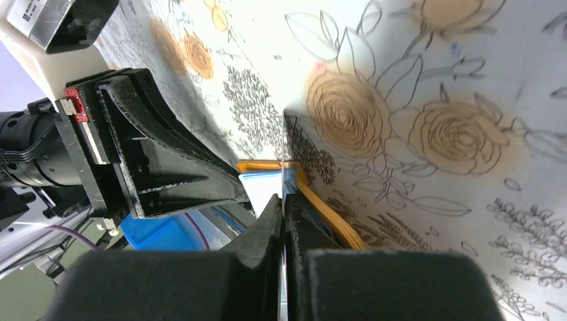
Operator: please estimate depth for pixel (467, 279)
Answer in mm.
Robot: 32
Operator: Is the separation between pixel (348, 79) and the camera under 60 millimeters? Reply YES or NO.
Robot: NO
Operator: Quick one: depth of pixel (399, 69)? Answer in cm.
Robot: 8.8
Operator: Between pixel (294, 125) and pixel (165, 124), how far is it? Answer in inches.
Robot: 4.4
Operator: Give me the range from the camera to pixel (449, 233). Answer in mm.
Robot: 111
